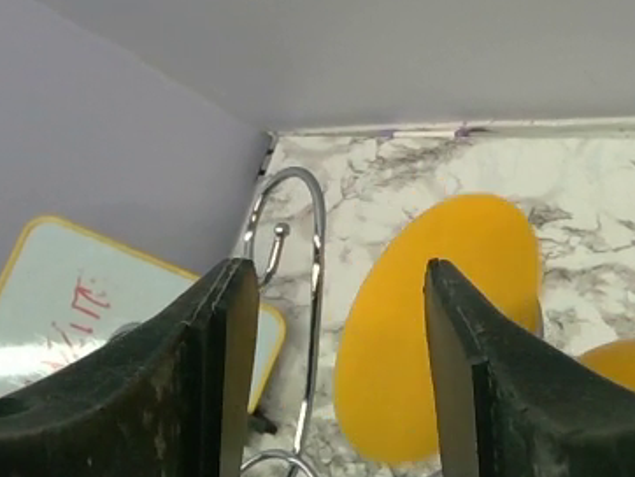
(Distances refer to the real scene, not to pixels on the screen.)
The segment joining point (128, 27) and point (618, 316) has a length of 22.1 inches.
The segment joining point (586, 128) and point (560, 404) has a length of 21.7 inches.
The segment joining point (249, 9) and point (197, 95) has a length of 11.9 inches.
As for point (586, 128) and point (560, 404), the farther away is point (586, 128).
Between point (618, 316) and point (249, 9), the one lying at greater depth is point (249, 9).
